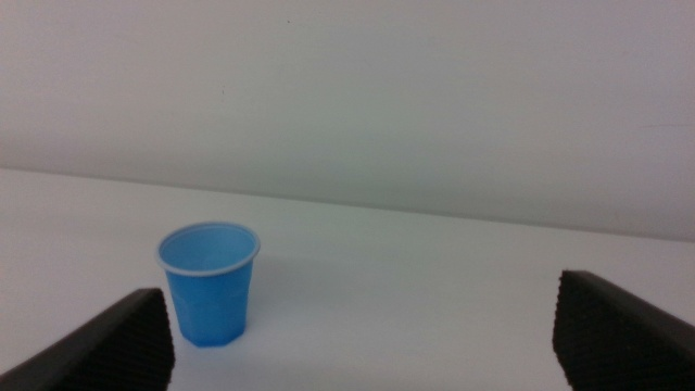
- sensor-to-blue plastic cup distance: 38.5 centimetres.
